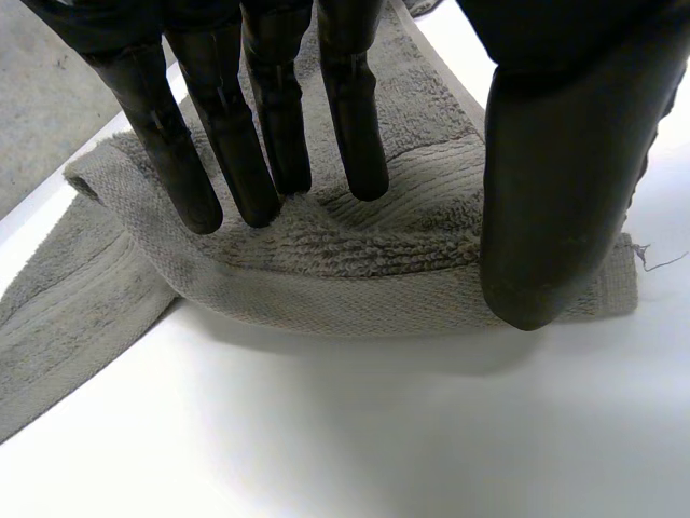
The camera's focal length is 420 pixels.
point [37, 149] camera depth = 25.4 inches
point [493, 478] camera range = 5.6 inches
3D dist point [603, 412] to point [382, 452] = 3.1 inches
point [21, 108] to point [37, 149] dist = 2.4 inches
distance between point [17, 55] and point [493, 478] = 32.7 inches
